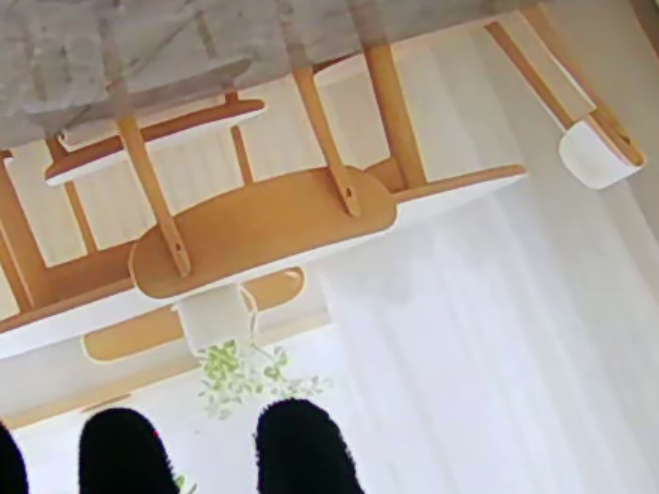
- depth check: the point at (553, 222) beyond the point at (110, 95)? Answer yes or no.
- Yes
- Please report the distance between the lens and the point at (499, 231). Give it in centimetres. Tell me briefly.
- Estimated at 55.8 cm.
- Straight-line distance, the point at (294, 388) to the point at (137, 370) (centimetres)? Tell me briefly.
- Somewhere around 9.9 cm.
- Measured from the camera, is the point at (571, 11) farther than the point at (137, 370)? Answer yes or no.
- Yes
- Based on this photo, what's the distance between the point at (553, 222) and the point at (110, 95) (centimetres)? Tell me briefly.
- roughly 29.9 cm
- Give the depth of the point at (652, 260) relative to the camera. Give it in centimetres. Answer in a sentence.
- The point at (652, 260) sits about 56.7 cm away.
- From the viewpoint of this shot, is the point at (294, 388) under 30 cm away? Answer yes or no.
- No
